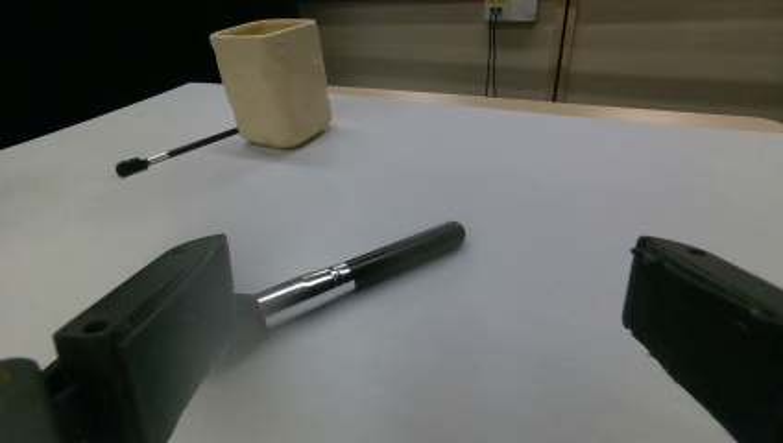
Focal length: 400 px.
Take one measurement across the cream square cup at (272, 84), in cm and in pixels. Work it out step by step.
Physical span ≈ 9.6 cm
Opposite edges: (226, 94), (324, 74)
Span in pixels = √((324 - 226)² + (94 - 74)²) = 100 px
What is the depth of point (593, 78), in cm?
134.6
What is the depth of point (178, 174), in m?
0.379
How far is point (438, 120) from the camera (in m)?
0.430
